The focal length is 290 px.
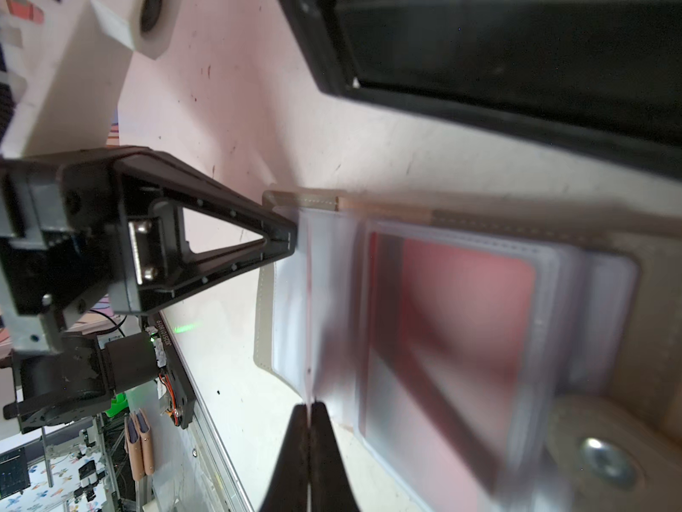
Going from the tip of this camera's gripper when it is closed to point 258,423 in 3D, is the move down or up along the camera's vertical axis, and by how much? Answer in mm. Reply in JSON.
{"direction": "down", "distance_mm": 72}

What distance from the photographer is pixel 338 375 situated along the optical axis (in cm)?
14.4

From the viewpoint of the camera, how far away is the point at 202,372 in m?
0.293

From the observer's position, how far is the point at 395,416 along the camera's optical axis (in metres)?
0.122

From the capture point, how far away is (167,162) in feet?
0.410

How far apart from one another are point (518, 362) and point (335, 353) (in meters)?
0.079

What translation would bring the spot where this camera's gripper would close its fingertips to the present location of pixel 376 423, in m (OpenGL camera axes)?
(0.024, -0.019, -0.035)

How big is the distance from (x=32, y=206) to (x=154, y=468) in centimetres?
71.1

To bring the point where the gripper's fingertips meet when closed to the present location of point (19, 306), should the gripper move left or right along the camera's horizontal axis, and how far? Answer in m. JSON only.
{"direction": "left", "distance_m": 0.107}

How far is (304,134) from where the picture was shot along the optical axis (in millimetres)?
137

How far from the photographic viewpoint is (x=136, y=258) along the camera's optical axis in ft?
0.388

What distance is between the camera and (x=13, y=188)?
0.082 metres

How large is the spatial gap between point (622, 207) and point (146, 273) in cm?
16.2

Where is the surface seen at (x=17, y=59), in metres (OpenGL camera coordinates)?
(-0.119, 0.067, -0.093)

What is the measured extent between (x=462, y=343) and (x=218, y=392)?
252 mm

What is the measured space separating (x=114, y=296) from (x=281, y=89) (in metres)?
0.124

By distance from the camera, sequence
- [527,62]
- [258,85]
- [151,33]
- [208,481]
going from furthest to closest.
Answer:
[208,481]
[258,85]
[151,33]
[527,62]

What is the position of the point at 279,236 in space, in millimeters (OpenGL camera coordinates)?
(-32, 9, -143)

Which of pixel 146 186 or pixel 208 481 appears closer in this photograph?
pixel 146 186

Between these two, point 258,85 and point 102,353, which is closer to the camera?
point 258,85

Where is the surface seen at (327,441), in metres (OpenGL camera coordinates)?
(-0.004, -0.045, -0.075)

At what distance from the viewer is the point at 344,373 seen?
0.462 feet

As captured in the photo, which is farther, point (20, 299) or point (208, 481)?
point (208, 481)

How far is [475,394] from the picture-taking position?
0.322ft

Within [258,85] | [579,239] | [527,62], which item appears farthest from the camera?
[258,85]

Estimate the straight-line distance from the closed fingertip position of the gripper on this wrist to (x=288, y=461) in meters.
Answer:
0.029
